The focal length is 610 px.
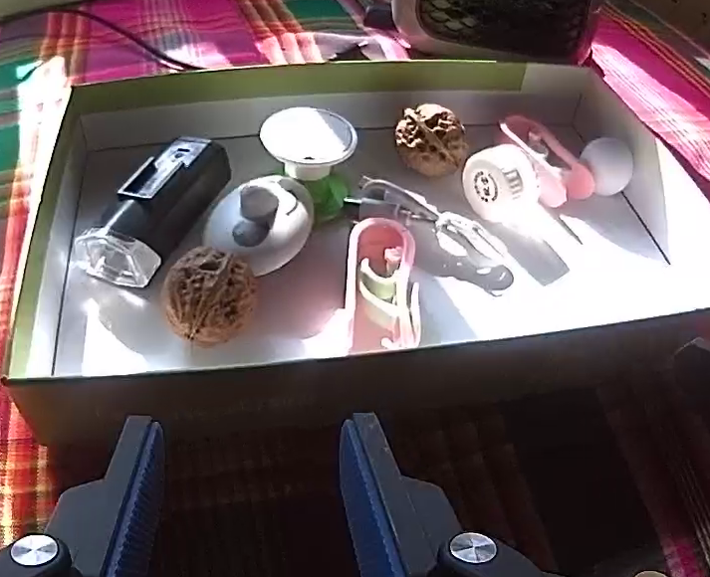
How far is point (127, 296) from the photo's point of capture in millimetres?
194

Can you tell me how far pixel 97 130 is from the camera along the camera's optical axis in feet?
0.777

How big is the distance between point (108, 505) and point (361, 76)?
8.27 inches

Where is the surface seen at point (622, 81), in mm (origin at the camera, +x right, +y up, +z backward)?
(173, 127, -347)

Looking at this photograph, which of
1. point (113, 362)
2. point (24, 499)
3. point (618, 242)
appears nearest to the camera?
point (24, 499)

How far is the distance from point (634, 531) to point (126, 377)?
0.150 meters

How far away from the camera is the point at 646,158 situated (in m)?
0.240

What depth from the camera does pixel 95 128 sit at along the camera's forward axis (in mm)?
237

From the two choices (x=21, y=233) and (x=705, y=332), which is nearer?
(x=705, y=332)

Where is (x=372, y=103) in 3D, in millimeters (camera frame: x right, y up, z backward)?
(9, 80, -261)

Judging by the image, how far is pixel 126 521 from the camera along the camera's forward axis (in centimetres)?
8.4

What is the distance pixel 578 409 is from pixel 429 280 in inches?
2.68

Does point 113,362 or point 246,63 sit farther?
point 246,63

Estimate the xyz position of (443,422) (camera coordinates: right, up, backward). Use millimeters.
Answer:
(27, -39, -179)

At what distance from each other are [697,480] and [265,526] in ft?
0.454

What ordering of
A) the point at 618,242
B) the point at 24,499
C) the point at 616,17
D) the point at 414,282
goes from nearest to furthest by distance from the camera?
1. the point at 24,499
2. the point at 414,282
3. the point at 618,242
4. the point at 616,17

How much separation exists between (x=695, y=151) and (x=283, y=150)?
0.240 meters

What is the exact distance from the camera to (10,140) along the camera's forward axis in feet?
0.817

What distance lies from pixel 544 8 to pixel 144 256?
0.240 meters

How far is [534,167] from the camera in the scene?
0.243 meters

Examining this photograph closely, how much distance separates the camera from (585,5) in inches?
11.21

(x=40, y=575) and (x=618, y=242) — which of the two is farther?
(x=618, y=242)

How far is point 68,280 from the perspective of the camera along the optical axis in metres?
0.195
